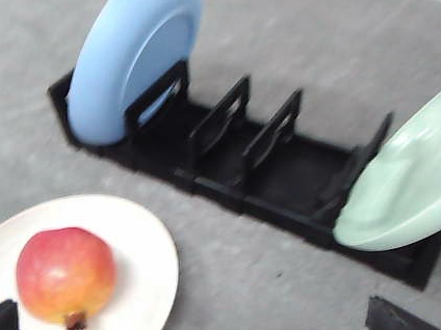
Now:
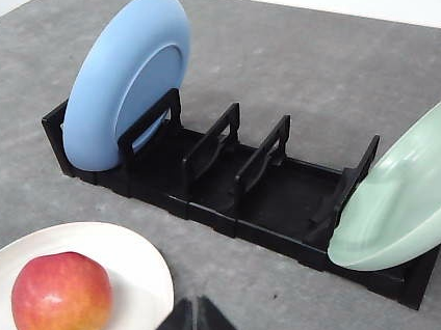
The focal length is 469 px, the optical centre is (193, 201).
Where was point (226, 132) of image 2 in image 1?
[234, 106]
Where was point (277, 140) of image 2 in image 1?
[287, 116]
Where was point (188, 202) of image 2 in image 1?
[195, 178]
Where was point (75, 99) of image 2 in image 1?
[81, 68]
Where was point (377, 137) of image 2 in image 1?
[390, 114]
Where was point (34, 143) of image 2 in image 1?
[40, 114]
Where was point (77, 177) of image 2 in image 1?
[82, 150]
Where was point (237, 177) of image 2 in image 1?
[245, 153]
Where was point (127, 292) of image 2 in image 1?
[131, 268]
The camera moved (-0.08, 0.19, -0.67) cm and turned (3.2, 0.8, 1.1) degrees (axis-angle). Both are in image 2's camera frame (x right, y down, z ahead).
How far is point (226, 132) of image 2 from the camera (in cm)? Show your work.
Same point in image 1: (234, 106)
Lens distortion: small
Without the rotation = (234, 106) rotated by (-3.2, -0.8, -1.1) degrees = (225, 132)
Parallax in x = 225 - 226 = -1 px, too small to triangulate
Depth ~ 56.0 cm
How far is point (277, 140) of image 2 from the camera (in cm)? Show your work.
Same point in image 1: (287, 116)
Lens distortion: small
Without the rotation = (287, 116) rotated by (-3.2, -0.8, -1.1) degrees = (278, 141)
Parallax in x = 278 - 277 = 1 px, too small to triangulate
Depth ~ 48.2 cm
